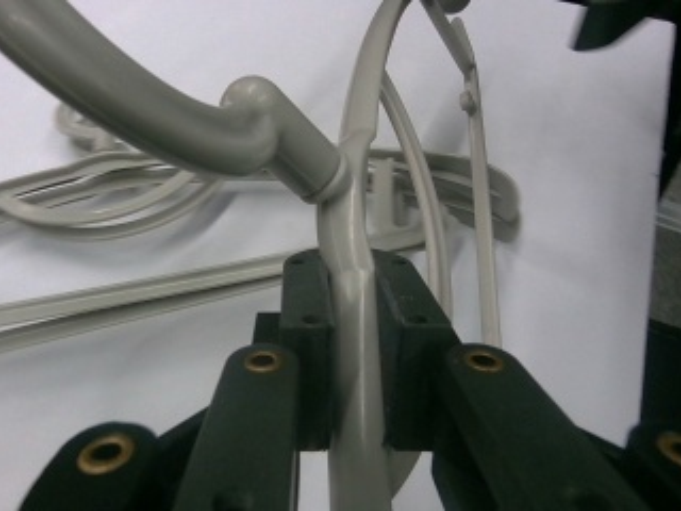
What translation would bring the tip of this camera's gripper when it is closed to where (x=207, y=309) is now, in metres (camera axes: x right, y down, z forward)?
(-0.071, 0.021, 0.124)

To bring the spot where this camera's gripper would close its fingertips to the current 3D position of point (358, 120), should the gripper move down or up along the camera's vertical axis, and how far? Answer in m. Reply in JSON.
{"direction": "up", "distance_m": 0.041}

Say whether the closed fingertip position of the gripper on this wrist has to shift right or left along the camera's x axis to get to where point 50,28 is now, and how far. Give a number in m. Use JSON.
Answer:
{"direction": "left", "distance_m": 0.035}

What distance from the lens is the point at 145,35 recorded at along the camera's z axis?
37.7 centimetres

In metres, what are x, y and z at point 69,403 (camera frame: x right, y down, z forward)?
(-0.125, 0.068, 0.203)

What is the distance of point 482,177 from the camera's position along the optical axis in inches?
10.79

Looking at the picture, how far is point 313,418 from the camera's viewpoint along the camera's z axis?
7.7 cm

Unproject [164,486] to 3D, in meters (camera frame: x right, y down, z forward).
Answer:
(-0.023, 0.030, 0.058)

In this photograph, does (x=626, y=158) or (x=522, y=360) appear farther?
(x=626, y=158)

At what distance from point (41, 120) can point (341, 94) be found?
21.6cm

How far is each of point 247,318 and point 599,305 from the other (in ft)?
0.624

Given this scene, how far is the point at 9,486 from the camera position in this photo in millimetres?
182

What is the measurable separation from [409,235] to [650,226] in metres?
0.167

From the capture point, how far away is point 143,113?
0.059 metres

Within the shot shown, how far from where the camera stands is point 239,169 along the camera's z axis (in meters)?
0.073

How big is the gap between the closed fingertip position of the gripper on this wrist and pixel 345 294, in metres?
0.023

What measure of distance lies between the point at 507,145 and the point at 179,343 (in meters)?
0.252

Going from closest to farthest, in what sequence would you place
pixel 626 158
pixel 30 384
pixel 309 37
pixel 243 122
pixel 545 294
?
pixel 243 122 → pixel 30 384 → pixel 545 294 → pixel 626 158 → pixel 309 37

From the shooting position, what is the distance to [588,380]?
23.6cm

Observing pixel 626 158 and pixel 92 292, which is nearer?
pixel 92 292

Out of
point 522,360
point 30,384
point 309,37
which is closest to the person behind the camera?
point 30,384

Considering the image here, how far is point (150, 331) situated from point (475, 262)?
0.182 m

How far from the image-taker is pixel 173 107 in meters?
0.062

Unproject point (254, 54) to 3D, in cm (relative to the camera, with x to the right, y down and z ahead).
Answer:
(-7.1, -16.4, 37.1)

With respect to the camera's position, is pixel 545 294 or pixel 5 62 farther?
pixel 5 62

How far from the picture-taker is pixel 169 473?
0.194 feet

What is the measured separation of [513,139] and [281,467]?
0.328 meters
